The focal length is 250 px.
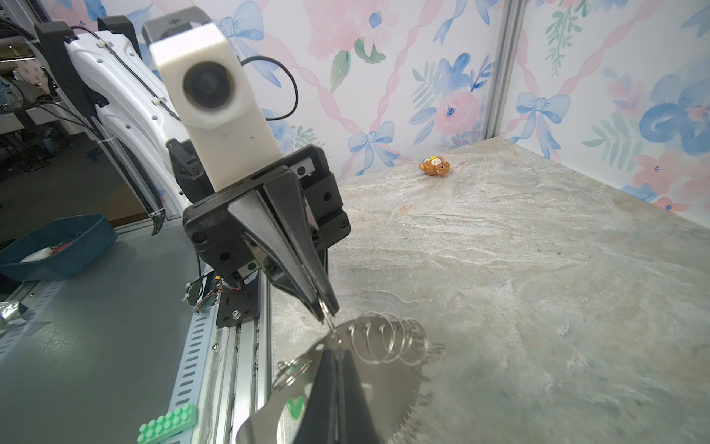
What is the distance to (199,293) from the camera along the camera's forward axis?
478 mm

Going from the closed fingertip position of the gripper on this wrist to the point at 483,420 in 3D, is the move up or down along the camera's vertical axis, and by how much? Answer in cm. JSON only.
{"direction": "down", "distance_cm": 14.9}

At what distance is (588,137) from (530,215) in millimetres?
258

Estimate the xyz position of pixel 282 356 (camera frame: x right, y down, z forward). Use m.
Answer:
(-0.082, 0.180, 0.360)

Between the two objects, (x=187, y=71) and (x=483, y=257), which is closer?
(x=187, y=71)

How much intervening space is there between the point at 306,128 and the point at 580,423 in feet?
2.27

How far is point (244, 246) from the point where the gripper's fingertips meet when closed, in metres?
0.10

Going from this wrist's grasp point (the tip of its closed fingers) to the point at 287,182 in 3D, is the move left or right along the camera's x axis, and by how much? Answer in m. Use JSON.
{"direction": "left", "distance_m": 0.032}

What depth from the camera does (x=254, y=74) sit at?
585mm

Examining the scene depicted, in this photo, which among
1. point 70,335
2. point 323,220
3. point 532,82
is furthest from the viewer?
point 532,82

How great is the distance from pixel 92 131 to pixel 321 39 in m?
0.56

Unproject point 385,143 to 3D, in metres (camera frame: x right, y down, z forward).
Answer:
(0.139, -0.223, 0.756)

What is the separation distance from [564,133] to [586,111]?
6.0cm

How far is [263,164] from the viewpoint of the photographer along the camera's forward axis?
173mm

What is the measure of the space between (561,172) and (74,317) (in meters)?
1.08

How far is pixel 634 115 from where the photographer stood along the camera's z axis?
0.48 m

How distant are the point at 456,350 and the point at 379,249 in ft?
0.69

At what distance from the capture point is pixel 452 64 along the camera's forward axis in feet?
2.23

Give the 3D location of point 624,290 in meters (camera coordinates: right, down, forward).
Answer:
(0.402, 0.090, 0.351)

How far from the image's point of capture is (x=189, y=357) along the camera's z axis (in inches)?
14.97

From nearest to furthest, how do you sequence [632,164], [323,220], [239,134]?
[239,134]
[323,220]
[632,164]

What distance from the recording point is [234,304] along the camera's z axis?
43.4 centimetres

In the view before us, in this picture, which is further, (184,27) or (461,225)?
(461,225)

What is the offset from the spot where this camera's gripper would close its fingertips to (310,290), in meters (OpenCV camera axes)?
(-0.014, -0.022, 0.018)

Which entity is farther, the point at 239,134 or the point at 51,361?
the point at 51,361

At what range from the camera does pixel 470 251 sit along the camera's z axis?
0.45 meters

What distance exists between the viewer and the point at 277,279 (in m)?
0.16
